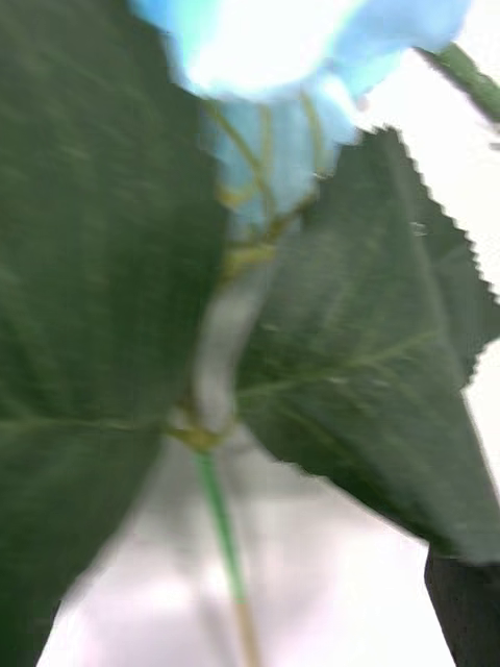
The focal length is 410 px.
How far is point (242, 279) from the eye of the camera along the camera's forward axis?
0.11 metres

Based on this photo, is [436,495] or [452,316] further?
[452,316]

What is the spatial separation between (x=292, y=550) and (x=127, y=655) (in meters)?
0.06

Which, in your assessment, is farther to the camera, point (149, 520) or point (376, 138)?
point (149, 520)

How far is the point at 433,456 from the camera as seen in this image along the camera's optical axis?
0.236ft

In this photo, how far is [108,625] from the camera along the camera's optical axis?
0.383 ft

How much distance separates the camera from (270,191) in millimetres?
108

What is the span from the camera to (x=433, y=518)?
7.1 centimetres

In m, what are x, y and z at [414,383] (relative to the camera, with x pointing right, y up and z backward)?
(0.030, -0.009, -0.072)

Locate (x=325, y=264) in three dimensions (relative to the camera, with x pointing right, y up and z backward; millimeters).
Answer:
(14, 12, -72)

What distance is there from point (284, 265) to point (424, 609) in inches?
5.24

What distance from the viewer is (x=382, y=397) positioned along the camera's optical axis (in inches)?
2.76

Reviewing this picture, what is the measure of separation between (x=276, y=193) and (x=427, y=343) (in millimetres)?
58

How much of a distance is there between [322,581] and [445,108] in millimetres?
151

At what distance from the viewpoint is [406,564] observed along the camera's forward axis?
133 millimetres

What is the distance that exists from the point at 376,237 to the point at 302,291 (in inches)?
0.68

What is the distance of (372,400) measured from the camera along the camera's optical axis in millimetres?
70

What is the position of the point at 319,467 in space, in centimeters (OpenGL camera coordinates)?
(1.2, -2.3, -7.1)

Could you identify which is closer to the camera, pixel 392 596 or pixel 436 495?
pixel 436 495

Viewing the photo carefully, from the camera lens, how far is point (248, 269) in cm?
11.4
